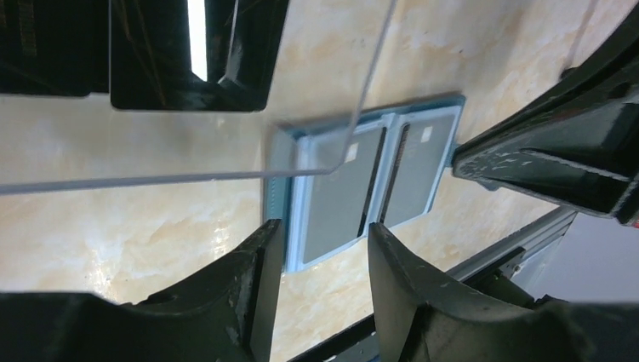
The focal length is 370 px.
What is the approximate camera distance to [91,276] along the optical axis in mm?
165

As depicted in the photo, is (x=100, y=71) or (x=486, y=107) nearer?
(x=100, y=71)

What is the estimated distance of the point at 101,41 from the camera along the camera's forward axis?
113 mm

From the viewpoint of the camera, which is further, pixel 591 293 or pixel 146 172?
pixel 591 293

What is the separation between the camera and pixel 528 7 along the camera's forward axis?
258mm

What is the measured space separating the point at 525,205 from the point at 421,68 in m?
0.357

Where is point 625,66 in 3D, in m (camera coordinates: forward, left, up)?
(0.158, -0.134, 0.050)

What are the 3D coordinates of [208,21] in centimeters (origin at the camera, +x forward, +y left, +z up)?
(12.5, 3.7, 5.4)

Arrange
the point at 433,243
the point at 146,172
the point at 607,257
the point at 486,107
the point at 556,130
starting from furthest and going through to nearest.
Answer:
the point at 607,257, the point at 433,243, the point at 486,107, the point at 556,130, the point at 146,172

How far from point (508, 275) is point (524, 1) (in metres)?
0.457

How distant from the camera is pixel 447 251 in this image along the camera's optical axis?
0.407 metres

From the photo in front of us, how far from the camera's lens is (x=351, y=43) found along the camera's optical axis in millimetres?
184

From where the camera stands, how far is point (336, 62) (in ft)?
0.605

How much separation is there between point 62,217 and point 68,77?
2.31 inches

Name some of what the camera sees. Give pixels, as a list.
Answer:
- clear plastic box (168, 141)

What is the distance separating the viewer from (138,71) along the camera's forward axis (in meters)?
0.120

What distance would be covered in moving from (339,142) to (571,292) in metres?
0.780

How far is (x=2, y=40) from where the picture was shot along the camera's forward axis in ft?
0.337
